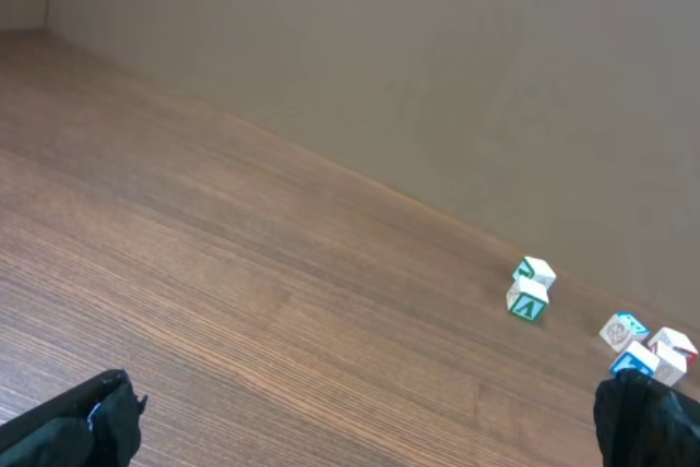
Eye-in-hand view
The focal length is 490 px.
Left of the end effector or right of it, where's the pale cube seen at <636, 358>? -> Should be right.
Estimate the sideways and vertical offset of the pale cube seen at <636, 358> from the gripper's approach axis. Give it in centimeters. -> The sideways and vertical offset from the gripper's axis to the pale cube seen at <636, 358> is 24.7 cm right and 24.4 cm down.
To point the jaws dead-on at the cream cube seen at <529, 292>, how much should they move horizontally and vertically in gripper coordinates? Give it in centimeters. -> It's 15.4 cm right and 20.3 cm down in the gripper's frame.
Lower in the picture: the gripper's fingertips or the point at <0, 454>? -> The point at <0, 454> is lower in the picture.
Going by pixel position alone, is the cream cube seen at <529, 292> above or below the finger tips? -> The cream cube seen at <529, 292> appears above the finger tips in the picture.
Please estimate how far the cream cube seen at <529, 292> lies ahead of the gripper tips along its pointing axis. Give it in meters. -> 0.335 m more.
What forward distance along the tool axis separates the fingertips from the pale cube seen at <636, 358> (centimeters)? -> Roughly 28.5 cm ahead of the tips.
